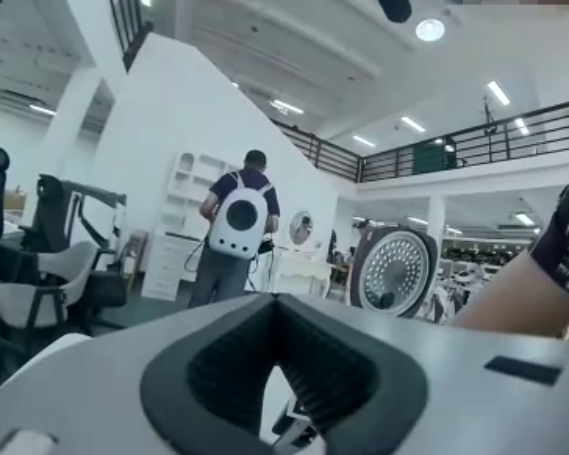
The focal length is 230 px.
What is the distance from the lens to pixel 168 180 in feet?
9.81

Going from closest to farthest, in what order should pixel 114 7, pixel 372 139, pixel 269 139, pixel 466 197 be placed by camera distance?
pixel 114 7
pixel 269 139
pixel 466 197
pixel 372 139

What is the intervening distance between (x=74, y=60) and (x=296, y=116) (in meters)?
7.88

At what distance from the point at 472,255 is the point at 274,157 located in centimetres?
396.2

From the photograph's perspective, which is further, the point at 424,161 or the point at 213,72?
the point at 424,161

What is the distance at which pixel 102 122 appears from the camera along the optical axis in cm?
380.4

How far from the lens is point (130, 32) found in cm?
230.5

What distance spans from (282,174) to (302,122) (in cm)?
609.6

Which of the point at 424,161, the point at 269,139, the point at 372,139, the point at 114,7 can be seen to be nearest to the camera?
the point at 114,7

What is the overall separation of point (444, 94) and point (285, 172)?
4.35 m

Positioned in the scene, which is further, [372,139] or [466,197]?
[372,139]

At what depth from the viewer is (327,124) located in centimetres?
833.3

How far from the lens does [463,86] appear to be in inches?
156.20

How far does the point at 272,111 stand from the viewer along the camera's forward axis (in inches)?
334.71

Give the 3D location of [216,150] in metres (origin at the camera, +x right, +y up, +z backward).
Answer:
(-1.011, 1.120, -3.272)

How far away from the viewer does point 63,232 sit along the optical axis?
147.2 centimetres

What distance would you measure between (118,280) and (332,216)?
3647 millimetres

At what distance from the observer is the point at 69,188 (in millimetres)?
1545

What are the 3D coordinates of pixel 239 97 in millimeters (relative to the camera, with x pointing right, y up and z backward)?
(-712, 2077, -3370)

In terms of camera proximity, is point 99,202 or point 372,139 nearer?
point 99,202

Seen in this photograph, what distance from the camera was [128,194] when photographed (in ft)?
9.15

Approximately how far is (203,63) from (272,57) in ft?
12.35

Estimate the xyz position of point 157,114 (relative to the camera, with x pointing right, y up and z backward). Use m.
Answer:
(-1.837, 1.563, -2.838)
